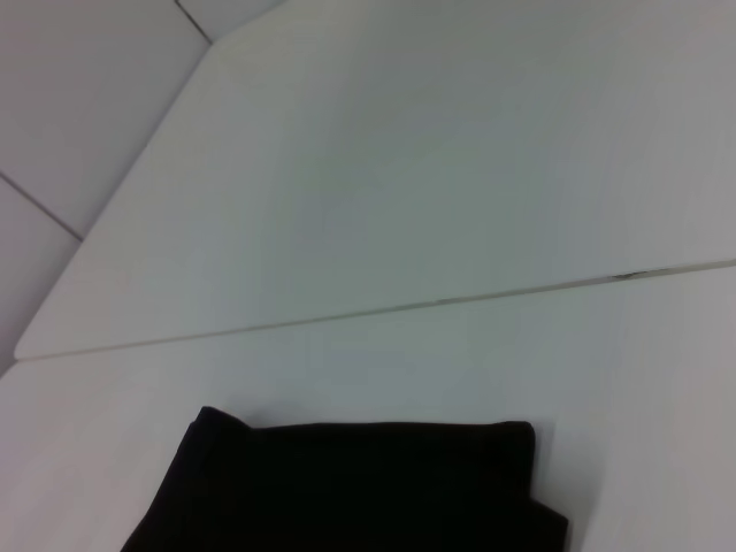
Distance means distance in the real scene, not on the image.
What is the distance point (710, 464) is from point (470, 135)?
1.030 ft

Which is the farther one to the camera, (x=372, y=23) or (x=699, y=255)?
(x=372, y=23)

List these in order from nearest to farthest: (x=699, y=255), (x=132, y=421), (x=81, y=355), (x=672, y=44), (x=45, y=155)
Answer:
1. (x=699, y=255)
2. (x=672, y=44)
3. (x=132, y=421)
4. (x=81, y=355)
5. (x=45, y=155)

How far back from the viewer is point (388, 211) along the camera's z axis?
20.95 inches

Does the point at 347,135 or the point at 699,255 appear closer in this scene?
the point at 699,255

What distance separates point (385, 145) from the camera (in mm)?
596

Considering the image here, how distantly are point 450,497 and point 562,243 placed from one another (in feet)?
0.53

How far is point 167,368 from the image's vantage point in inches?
22.67

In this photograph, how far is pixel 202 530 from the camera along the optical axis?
1.371 ft

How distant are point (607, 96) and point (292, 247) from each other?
268 mm

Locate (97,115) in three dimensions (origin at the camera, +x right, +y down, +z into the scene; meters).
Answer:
(-0.364, -0.213, 0.920)

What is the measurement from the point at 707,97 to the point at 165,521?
418 mm

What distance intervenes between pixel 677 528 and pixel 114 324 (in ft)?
1.83

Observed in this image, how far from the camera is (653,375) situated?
1.056ft

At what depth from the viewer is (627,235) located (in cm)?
38.3

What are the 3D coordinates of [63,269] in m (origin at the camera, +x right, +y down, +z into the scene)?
(-0.389, -0.011, 0.878)

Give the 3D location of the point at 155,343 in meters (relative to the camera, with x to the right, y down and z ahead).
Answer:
(-0.193, 0.057, 0.616)

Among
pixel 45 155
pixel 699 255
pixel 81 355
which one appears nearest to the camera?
pixel 699 255

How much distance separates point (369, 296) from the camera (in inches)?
18.91

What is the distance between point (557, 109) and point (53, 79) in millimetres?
665

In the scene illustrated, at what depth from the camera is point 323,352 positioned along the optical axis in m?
0.47

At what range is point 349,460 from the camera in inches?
15.34

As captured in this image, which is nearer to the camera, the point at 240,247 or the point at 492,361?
the point at 492,361
